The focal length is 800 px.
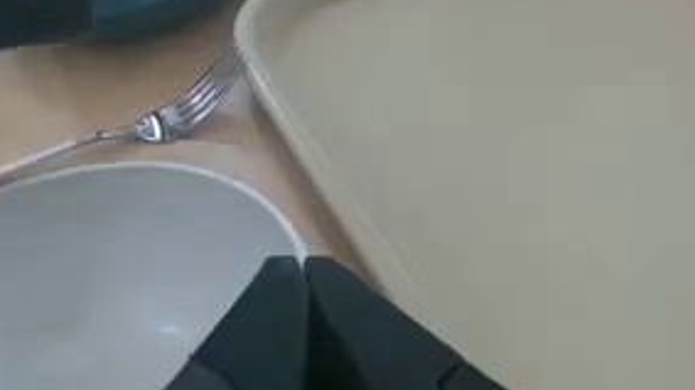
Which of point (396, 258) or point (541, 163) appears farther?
point (541, 163)

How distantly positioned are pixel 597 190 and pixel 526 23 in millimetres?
112

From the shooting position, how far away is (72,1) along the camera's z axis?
0.626 ft

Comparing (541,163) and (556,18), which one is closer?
(541,163)

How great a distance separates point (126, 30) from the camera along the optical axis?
0.418 metres

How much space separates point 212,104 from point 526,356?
0.633ft

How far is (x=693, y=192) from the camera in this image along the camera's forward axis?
32.2cm

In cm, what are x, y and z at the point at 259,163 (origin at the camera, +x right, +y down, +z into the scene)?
(-4.1, -1.5, 36.0)

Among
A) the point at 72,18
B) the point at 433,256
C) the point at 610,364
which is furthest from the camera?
the point at 433,256

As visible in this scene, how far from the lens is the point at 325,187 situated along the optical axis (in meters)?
0.317

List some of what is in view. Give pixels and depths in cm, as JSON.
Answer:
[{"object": "fork", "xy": [163, 111], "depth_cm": 38.8}]

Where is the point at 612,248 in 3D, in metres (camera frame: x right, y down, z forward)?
(0.095, 0.020, 0.308)

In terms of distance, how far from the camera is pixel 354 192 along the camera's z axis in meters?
0.338

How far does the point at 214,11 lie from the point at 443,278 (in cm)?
22.5

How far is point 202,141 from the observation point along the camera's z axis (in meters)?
0.373

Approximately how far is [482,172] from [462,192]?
14mm

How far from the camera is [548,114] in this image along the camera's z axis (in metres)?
0.360

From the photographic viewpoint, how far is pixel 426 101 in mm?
373
